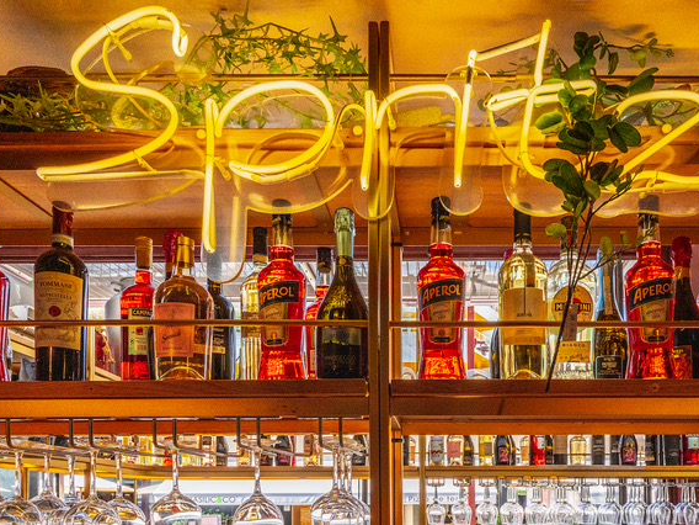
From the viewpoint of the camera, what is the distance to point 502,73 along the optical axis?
156cm

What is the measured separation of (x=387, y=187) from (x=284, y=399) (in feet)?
1.28

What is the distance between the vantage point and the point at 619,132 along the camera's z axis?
1.21 m

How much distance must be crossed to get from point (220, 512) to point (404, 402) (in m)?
2.48

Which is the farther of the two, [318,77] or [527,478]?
[527,478]

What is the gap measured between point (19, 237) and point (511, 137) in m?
1.12

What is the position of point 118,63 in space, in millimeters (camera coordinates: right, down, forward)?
(-584, -503, 2009)

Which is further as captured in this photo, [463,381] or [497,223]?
[497,223]

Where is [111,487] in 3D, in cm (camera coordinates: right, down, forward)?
(-96, 90, 319)

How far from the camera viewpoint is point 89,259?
291cm

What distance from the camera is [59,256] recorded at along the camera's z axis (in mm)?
1510

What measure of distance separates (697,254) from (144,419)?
2191 millimetres

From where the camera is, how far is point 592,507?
2.69 meters

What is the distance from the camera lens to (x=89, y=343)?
157 centimetres

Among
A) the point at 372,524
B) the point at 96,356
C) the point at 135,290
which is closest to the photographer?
the point at 372,524

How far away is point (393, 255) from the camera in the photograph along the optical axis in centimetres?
173

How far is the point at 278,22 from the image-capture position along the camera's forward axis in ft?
6.09

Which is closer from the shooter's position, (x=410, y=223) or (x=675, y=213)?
(x=675, y=213)

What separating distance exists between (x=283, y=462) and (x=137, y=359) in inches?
58.1

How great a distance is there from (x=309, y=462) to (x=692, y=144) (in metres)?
2.02

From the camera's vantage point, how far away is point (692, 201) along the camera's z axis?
1.38 metres

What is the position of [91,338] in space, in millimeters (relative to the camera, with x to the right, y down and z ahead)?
(-508, 149, 1564)

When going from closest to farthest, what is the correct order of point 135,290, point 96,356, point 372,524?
1. point 372,524
2. point 135,290
3. point 96,356
